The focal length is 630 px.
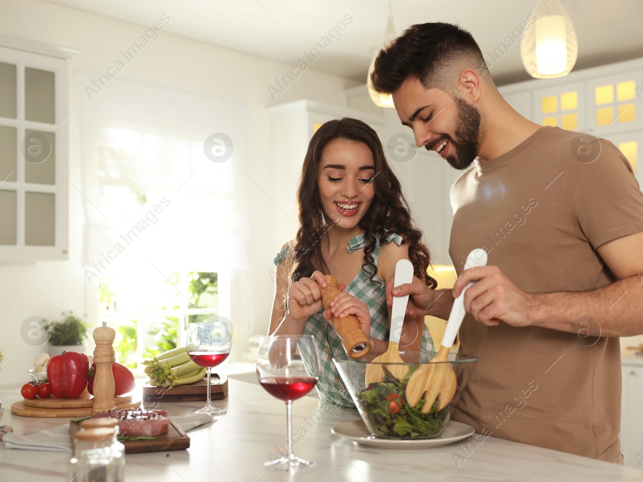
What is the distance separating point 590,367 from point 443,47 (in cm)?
76

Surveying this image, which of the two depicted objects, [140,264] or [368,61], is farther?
[368,61]

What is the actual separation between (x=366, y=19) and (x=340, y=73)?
3.59 ft

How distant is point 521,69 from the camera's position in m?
4.61

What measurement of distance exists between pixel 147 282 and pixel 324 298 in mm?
2580

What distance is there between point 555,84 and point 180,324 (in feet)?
10.0

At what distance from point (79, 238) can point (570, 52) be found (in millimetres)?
2556

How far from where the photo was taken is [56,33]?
334 centimetres

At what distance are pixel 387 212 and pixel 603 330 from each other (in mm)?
781

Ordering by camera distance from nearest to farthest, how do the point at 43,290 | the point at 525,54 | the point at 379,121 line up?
the point at 525,54
the point at 43,290
the point at 379,121

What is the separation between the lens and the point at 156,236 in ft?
11.8

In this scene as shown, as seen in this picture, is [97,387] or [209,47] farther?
[209,47]

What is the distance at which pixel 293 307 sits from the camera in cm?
148

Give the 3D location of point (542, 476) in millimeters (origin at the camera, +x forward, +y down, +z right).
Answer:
(892, 333, 312)

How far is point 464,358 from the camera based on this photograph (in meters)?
1.08

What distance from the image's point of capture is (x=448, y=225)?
502cm

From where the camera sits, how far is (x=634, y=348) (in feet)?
13.9

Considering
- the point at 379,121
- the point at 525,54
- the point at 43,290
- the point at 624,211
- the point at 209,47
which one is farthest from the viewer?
the point at 379,121

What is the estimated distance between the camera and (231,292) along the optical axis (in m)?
4.16

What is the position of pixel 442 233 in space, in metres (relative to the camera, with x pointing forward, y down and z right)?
(5.02, -0.06, 0.96)

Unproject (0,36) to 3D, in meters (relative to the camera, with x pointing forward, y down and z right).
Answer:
(2.77, -0.91, -1.43)

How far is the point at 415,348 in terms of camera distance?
5.40 ft
